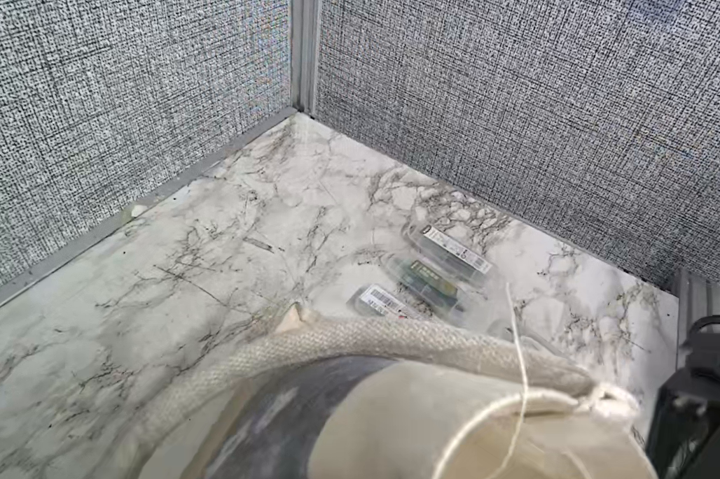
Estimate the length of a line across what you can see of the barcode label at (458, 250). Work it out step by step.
Physical size ≈ 10.7 cm
Edge pixels: (425, 229), (489, 270)
Size in the image = √((489 − 425)² + (270 − 229)²) = 76 px
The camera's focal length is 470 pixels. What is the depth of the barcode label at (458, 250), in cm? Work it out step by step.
Distance from the camera = focal length × physical size ÷ size in the image = 470 × 10.7 ÷ 76 = 66.2 cm
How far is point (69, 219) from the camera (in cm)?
53.5
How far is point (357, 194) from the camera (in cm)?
71.1
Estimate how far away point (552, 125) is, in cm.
69.5
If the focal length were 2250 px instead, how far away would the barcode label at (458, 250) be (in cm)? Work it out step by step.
Distance from the camera = focal length × physical size ÷ size in the image = 2250 × 10.7 ÷ 76 = 316.8 cm
